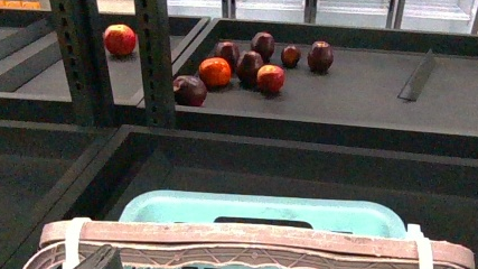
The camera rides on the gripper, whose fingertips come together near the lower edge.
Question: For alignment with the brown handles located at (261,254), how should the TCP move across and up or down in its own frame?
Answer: 8 mm left and 111 mm down.

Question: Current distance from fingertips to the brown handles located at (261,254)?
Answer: About 168 mm.

